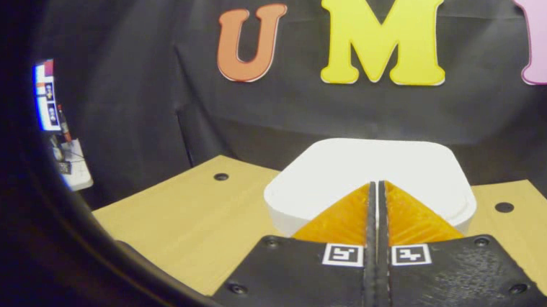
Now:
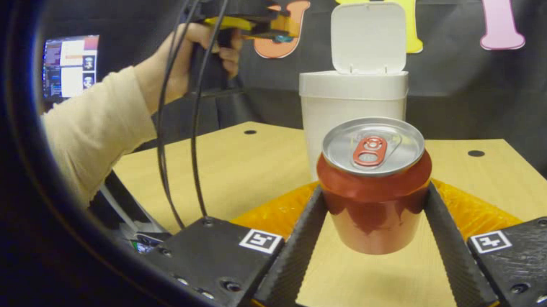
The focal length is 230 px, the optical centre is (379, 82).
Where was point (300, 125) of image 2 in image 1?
[278, 167]
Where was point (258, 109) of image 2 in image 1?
[229, 143]
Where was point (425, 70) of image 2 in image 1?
[448, 111]
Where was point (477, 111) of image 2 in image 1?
[506, 156]
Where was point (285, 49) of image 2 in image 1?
[255, 70]
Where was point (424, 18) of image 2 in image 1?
[447, 36]
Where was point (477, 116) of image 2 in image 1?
[505, 161]
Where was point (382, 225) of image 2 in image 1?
out of view
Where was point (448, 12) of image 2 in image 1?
[480, 30]
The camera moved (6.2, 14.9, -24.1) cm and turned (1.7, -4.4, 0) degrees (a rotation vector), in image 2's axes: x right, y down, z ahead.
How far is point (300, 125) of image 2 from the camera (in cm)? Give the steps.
Match in image 1: (278, 167)
Lens distortion: too large to triangulate
Depth ≈ 96.4 cm
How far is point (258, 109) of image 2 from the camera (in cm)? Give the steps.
Match in image 1: (229, 143)
Lens distortion: too large to triangulate
Depth ≈ 100.9 cm
